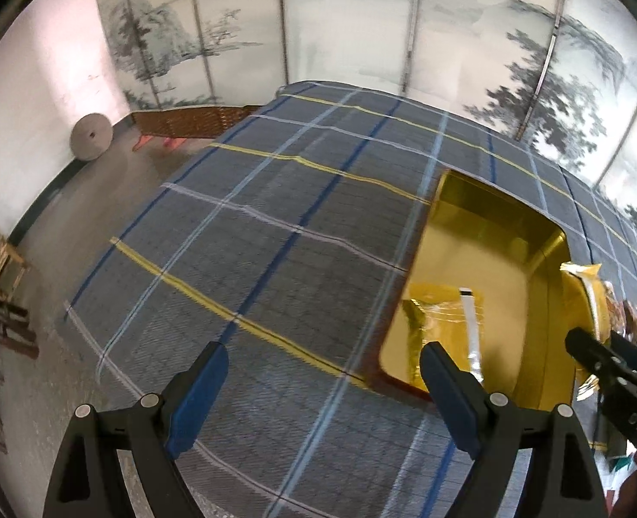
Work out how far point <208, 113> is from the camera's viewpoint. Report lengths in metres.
about 1.291 m
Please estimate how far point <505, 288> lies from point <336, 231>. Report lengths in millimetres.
about 190 mm
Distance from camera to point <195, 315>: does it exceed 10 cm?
yes
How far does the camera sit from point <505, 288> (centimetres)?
about 22.7 cm
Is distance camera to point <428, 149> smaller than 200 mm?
no
